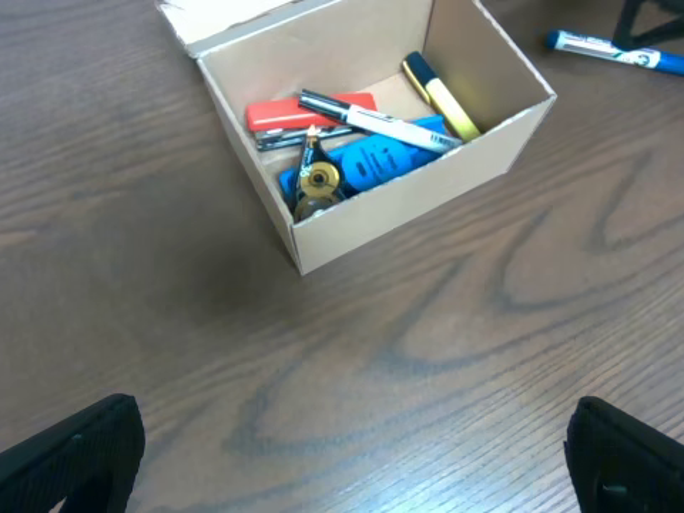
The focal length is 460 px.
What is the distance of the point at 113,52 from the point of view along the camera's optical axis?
0.423 metres

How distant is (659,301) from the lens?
0.346 meters

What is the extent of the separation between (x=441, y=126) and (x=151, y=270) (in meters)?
0.255

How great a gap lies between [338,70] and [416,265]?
16.9 centimetres

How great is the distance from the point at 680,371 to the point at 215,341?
339mm

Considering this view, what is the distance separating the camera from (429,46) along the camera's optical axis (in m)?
0.390

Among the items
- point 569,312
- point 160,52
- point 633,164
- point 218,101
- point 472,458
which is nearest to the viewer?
point 218,101

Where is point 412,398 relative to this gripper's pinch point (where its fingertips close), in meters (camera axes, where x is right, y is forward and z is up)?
(0.048, 0.228, -0.065)

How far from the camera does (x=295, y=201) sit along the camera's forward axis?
1.130ft

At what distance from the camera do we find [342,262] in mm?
356

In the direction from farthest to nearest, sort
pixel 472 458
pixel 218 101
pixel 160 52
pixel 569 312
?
1. pixel 160 52
2. pixel 569 312
3. pixel 472 458
4. pixel 218 101

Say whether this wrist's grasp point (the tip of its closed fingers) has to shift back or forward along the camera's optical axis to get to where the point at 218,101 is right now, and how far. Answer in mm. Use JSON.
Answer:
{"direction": "forward", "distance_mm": 190}

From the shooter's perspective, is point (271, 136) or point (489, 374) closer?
point (489, 374)

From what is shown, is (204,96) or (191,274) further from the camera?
(204,96)

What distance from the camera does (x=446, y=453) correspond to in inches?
12.25

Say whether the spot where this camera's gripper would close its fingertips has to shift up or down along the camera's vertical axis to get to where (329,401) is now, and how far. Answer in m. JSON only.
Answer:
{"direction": "down", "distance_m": 0.067}

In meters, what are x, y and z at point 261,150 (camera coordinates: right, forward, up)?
(-0.066, 0.382, 0.087)

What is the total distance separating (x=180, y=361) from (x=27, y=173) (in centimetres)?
20.8

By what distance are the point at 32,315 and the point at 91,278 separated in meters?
0.048

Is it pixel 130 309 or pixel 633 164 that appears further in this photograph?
pixel 633 164

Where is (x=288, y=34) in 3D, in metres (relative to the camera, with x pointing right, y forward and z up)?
(-0.036, 0.315, 0.151)

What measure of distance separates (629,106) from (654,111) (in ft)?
0.076

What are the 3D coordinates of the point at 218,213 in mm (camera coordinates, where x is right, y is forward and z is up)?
(-98, 370, 35)

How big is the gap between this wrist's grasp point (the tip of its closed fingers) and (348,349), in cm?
24.2

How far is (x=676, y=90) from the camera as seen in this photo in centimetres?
41.0

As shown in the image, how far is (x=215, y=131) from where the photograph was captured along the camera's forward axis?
0.395 meters

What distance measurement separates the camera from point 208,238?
0.363m
